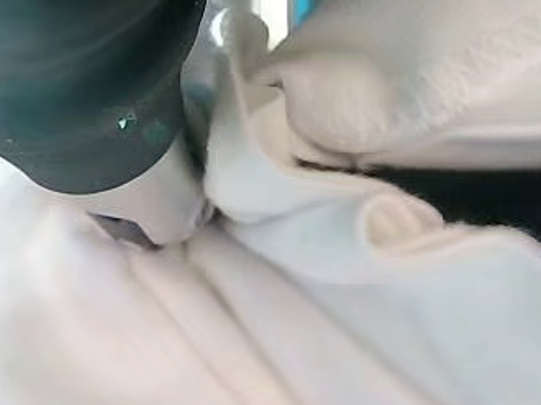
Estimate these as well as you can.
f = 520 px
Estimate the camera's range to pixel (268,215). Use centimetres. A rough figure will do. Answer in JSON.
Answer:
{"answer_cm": 8}
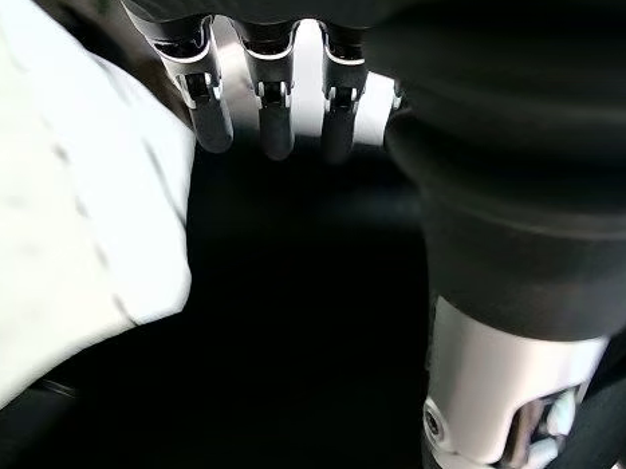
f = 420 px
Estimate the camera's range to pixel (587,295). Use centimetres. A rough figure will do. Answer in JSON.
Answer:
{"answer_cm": 6}
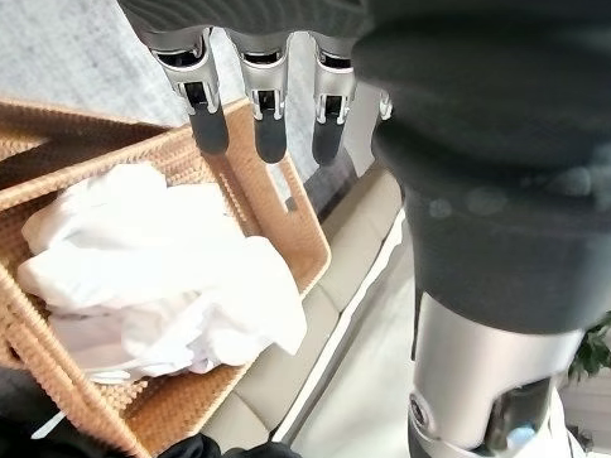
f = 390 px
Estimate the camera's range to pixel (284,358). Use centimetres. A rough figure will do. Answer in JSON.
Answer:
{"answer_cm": 53}
